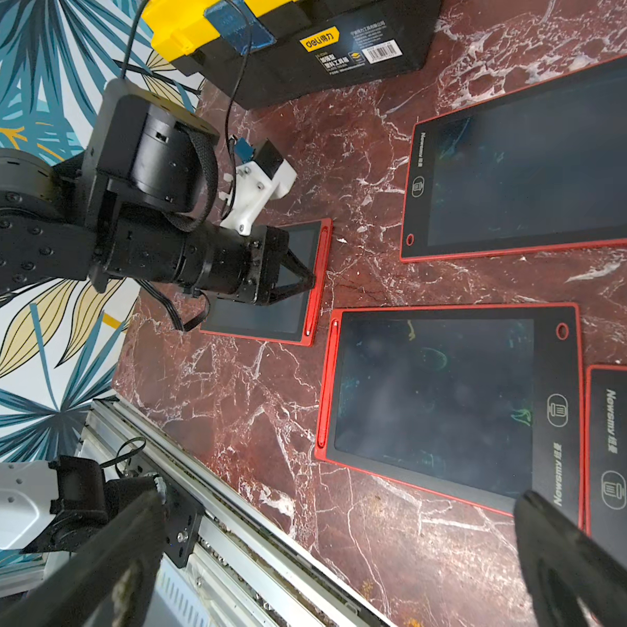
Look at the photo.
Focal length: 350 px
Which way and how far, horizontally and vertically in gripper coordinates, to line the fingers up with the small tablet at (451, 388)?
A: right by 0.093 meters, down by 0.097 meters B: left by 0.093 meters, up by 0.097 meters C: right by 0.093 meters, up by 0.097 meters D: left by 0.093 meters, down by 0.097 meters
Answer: A
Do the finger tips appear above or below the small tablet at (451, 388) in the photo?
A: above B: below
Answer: B
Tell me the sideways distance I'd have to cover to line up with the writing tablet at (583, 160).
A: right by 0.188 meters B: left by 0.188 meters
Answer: A
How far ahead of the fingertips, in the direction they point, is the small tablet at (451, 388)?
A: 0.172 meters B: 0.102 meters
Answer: A
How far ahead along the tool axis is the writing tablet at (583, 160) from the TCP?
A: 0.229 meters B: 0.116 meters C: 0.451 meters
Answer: A
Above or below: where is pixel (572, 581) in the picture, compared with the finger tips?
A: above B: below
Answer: B
